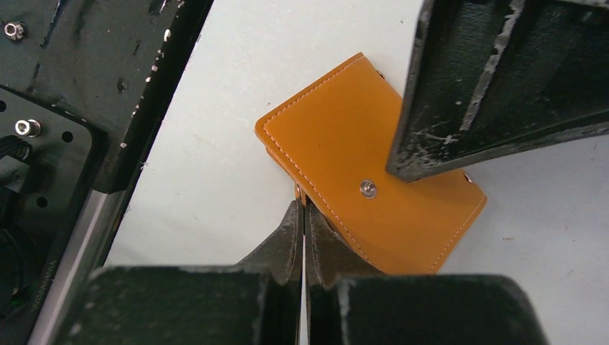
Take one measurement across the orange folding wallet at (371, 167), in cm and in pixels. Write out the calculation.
Actual size: about 9.9 cm
Edge pixels: (304, 90), (447, 254)
Size in pixels = sqrt((447 - 304)^2 + (254 - 90)^2) = 218 px
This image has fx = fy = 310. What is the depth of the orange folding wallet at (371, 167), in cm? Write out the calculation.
Distance = focal length * actual size / size in pixels = 310 * 9.9 / 218 = 14.1 cm
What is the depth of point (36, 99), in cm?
17.5
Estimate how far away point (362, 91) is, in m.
0.147
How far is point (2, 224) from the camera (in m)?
0.171
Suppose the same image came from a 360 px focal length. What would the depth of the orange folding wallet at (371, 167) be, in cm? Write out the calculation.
Distance = focal length * actual size / size in pixels = 360 * 9.9 / 218 = 16.3 cm
